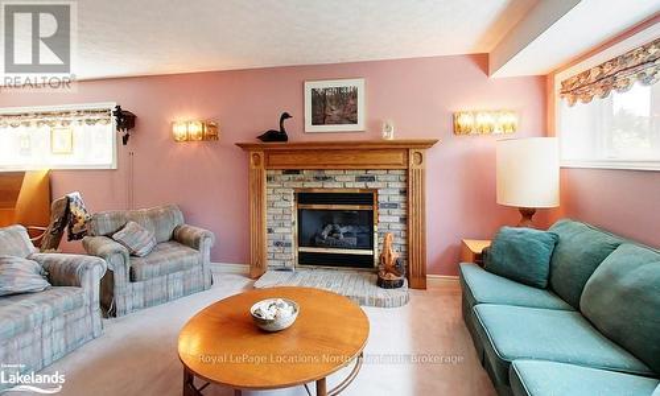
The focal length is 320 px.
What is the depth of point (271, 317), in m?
1.586
